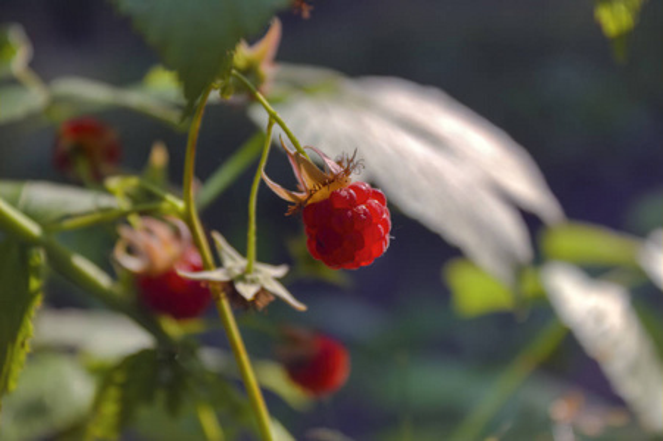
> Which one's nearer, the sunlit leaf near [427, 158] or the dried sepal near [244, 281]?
dried sepal
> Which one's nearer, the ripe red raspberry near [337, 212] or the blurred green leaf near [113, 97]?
ripe red raspberry
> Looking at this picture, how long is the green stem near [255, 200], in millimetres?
26
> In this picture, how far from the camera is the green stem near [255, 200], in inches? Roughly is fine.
7
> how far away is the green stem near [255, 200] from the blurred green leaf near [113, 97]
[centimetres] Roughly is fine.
11
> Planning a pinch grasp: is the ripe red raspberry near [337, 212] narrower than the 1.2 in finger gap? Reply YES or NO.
YES.
